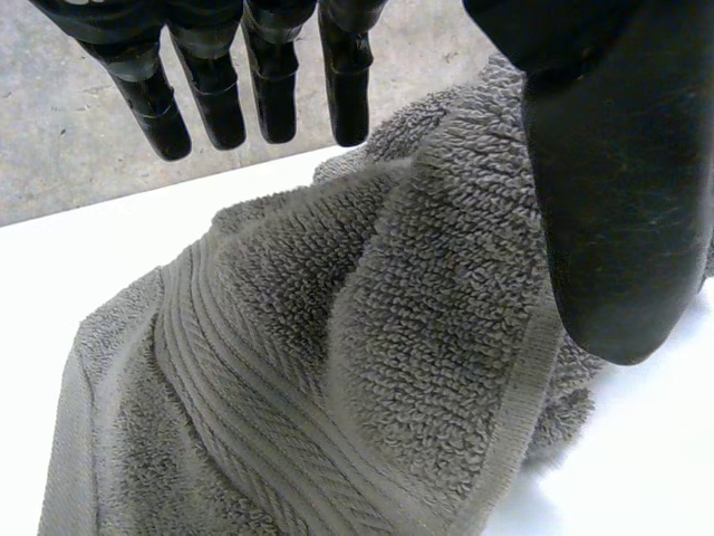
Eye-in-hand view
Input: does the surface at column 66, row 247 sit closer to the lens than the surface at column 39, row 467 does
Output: No.
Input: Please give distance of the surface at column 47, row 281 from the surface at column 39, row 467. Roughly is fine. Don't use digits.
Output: Twenty-two centimetres.
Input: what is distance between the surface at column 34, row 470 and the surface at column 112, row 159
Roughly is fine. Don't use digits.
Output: Forty-five centimetres.
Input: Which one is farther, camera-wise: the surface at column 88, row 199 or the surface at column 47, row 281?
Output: The surface at column 88, row 199.
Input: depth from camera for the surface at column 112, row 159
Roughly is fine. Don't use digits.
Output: Sixty centimetres.
